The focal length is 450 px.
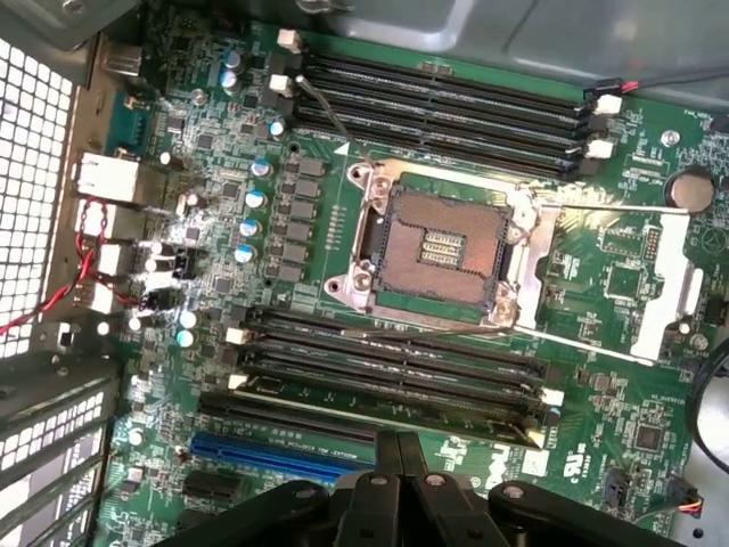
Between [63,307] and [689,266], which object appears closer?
[689,266]

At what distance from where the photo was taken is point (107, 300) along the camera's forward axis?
20.5cm

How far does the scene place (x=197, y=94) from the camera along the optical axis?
0.21m

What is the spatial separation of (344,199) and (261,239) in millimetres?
45

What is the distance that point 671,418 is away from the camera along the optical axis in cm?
22.1

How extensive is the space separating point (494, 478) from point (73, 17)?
0.858ft

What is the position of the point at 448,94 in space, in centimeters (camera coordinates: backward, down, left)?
(-21.4, -8.9, -4.1)

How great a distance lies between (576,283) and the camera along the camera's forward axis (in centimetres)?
21.9

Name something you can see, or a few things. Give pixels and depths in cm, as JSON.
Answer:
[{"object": "long thin green circuit-board stick", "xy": [388, 407], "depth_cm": 20.5}, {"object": "green motherboard", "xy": [639, 375], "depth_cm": 22.0}, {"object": "square metal CPU socket", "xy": [440, 246], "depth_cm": 21.8}]

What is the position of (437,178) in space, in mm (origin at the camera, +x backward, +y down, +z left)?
(-217, -49, -36)

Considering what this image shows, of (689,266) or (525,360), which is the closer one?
(689,266)

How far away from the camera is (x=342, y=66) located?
0.694 ft

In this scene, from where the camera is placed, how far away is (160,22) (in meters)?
0.21

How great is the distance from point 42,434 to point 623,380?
25.7 cm

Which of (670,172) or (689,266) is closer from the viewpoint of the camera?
(689,266)

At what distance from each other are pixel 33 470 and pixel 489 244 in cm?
21.2

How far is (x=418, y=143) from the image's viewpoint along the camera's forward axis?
0.21 metres

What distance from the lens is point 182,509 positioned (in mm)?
224
